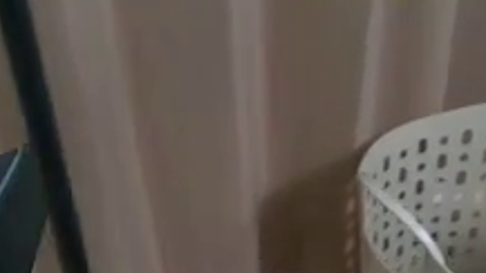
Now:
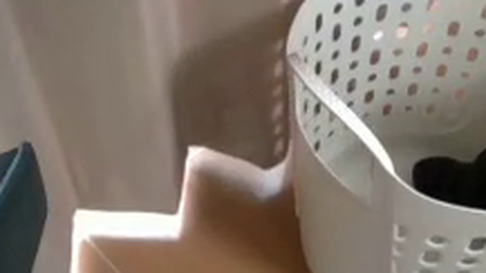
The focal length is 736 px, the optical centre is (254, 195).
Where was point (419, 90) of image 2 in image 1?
[479, 234]
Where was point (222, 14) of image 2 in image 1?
[305, 158]
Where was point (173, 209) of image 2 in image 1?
out of view
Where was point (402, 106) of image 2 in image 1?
[463, 248]
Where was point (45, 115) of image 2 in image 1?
[153, 234]
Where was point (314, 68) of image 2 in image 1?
[383, 205]
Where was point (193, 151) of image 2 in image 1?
out of view
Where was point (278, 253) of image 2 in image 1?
out of view
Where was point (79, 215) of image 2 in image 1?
out of view
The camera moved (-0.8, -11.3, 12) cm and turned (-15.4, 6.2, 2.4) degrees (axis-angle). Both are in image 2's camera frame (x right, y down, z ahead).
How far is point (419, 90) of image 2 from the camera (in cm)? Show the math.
In image 1: (479, 234)
Lens distortion: small
Without the rotation = (479, 234) rotated by (15.4, -6.2, -2.4) degrees = (395, 27)
Shift in y = 27 - 90 = -63 px
Pixels from centre = 27 - 195 = -168 px
Depth = (focal length · move down - pixels from centre · move ahead) / shift = (736 · (-11.3) - (-168) · 12) / (-63) = (-8316.8 - (-2016)) / (-63) = -6300.8 / (-63) = 100.0 cm
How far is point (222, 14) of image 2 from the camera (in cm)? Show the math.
In image 1: (305, 158)
Lens distortion: small
Without the rotation = (305, 158) rotated by (15.4, -6.2, -2.4) degrees = (219, -49)
Shift in y = -49 - 14 = -63 px
Pixels from centre = -49 - 195 = -244 px
Depth = (focal length · move down - pixels from centre · move ahead) / shift = (736 · (-11.3) - (-244) · 12) / (-63) = (-8316.8 - (-2928)) / (-63) = -5388.8 / (-63) = 85.5 cm
